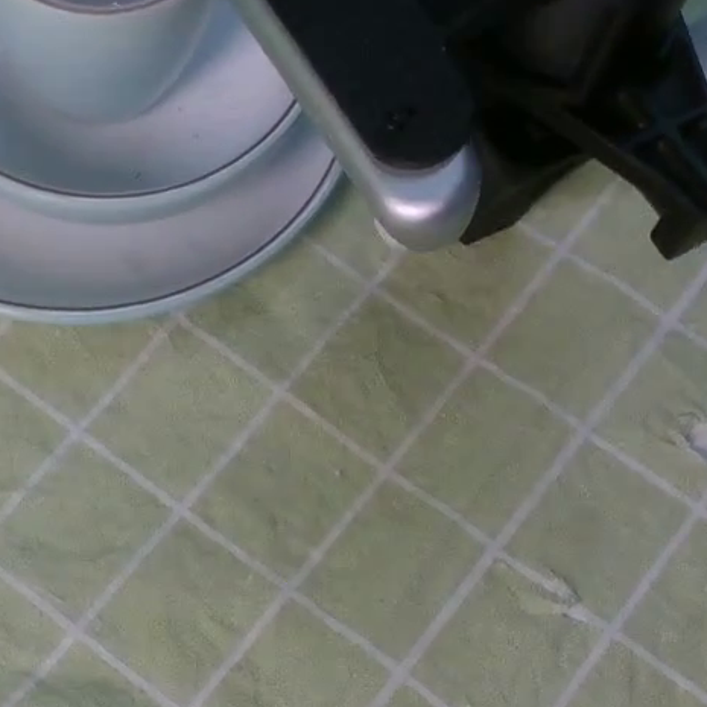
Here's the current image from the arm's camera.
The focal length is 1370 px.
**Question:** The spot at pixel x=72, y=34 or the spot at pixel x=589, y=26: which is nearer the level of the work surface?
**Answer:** the spot at pixel x=72, y=34

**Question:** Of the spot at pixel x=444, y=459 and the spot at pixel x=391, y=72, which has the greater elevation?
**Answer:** the spot at pixel x=391, y=72

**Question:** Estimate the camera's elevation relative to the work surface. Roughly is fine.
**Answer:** 38 centimeters

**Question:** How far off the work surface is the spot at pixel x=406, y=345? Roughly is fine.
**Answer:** 0 centimeters

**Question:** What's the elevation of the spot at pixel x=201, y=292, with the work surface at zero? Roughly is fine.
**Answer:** 2 centimeters

